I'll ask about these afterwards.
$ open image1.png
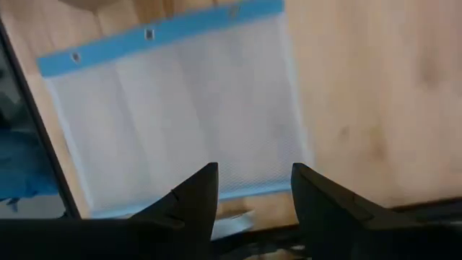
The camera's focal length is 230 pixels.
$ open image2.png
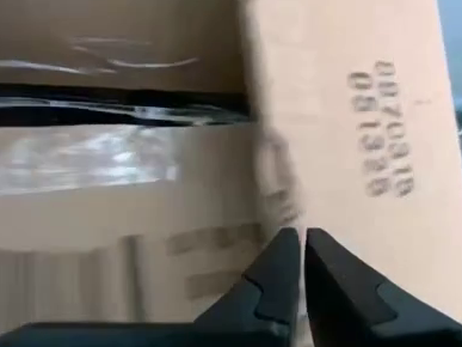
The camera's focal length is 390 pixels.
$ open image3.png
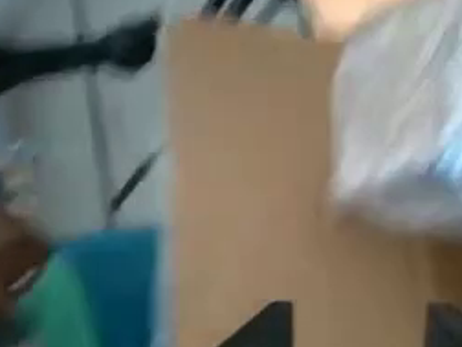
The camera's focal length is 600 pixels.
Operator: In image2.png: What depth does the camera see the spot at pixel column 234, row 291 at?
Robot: About 2.7 in from the camera.
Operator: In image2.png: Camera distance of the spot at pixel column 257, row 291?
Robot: The camera is 2.7 in from the spot at pixel column 257, row 291.
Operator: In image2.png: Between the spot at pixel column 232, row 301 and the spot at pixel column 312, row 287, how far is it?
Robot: 1.2 in
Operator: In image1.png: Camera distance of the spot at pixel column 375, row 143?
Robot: Roughly 11.2 in from the viewpoint.
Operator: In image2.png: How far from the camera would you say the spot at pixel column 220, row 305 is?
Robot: Roughly 2.5 in.
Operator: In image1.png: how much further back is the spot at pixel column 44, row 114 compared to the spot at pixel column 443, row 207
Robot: I'd say 2.2 in.
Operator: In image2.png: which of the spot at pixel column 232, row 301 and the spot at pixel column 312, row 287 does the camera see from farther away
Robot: That would be the spot at pixel column 312, row 287.
